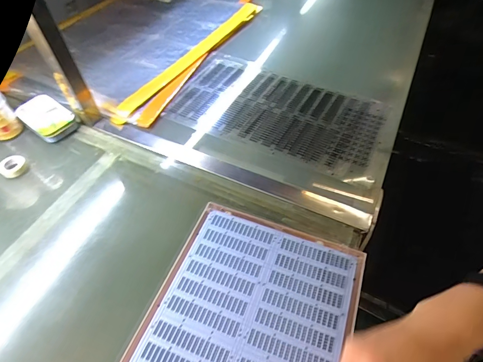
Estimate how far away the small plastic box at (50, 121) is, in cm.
55.2
